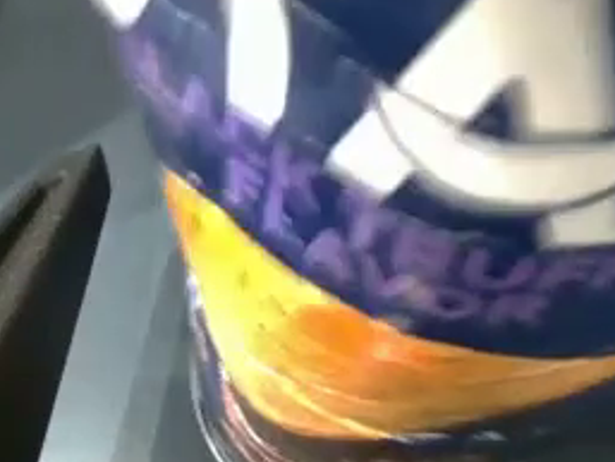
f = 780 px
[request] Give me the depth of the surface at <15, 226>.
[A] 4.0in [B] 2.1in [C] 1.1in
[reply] [A]
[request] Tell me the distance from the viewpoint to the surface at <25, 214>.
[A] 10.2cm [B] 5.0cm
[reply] [A]
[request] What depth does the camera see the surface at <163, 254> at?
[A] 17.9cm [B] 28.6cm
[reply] [A]
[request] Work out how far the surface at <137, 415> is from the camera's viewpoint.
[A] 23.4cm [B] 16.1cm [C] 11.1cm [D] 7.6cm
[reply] [B]
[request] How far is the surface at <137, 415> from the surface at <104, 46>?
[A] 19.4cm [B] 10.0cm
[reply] [B]
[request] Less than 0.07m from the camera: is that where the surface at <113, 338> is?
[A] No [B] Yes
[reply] [A]
